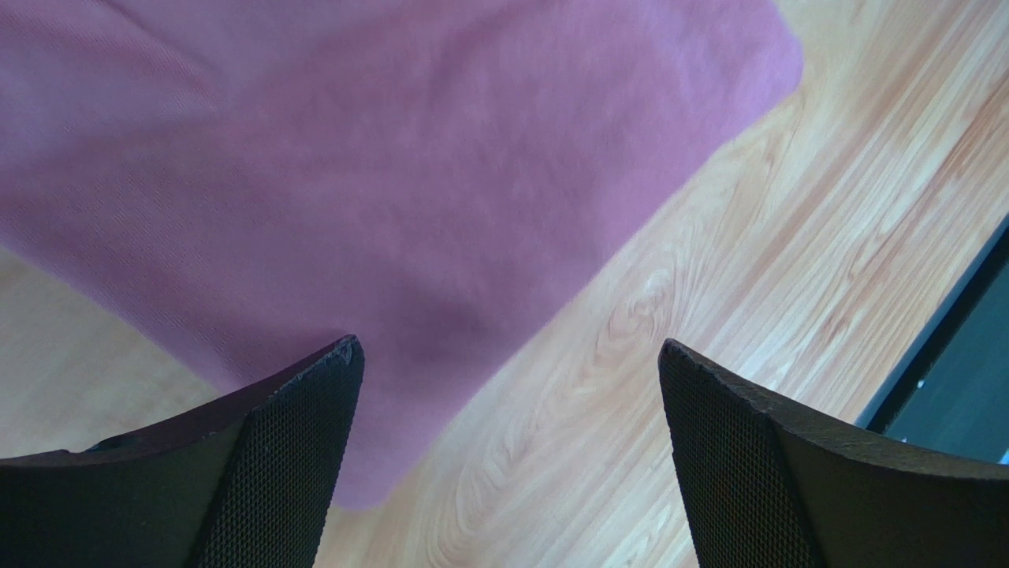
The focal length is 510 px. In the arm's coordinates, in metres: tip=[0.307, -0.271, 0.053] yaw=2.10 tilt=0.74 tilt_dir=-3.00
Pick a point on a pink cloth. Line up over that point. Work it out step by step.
Pink cloth: at (306, 170)
Spot straight below the gripper: (472, 318)
Offset right in the image ~ -0.053 m
Offset up in the image ~ 0.052 m
Image right, in the arm's axes = (cos(yaw), sin(yaw)) = (cos(2.10), sin(2.10)) = (-0.505, 0.863)
Image up, in the arm's axes = (-sin(yaw), cos(yaw)) = (-0.863, -0.505)
Move = offset right * image right + offset up * image up = -0.053 * (-0.505, 0.863) + 0.052 * (-0.863, -0.505) = (-0.018, -0.072) m
New position = tip + move = (0.307, -0.271) + (-0.018, -0.072) = (0.289, -0.343) m
Length of the move = sqrt((-0.018)**2 + (-0.072)**2) = 0.074 m
Lined up to begin with (within 0.02 m)? 0.074 >= 0.02, so no
